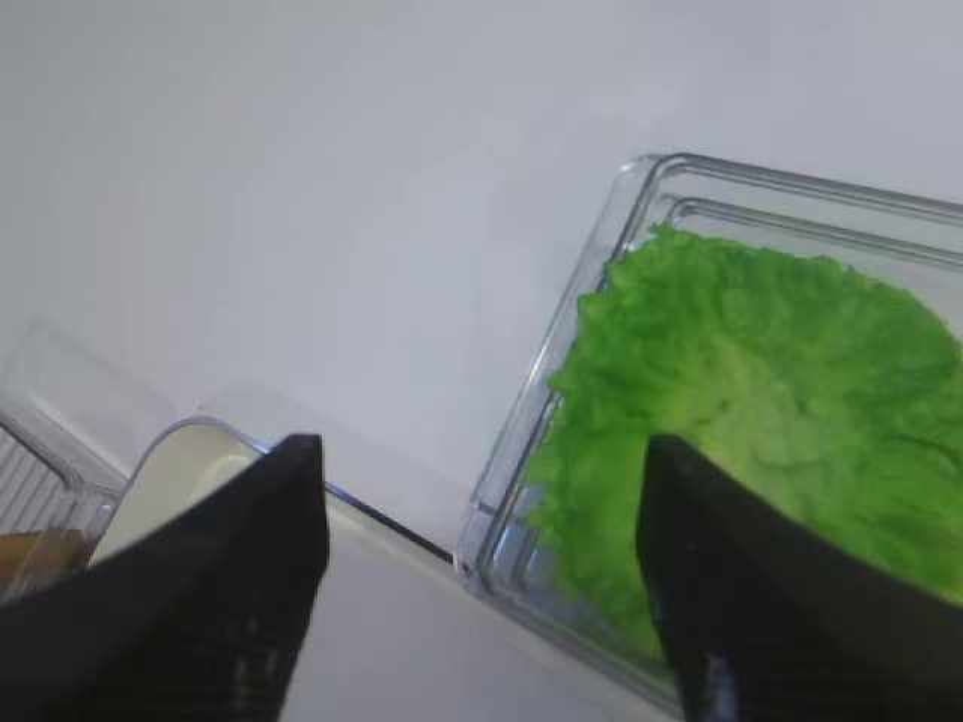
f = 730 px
**gap between jaw tips and the lettuce at (x=753, y=378) in cm? Tell me briefly.**
The distance from the fingertips to the lettuce at (x=753, y=378) is 12.0 cm.

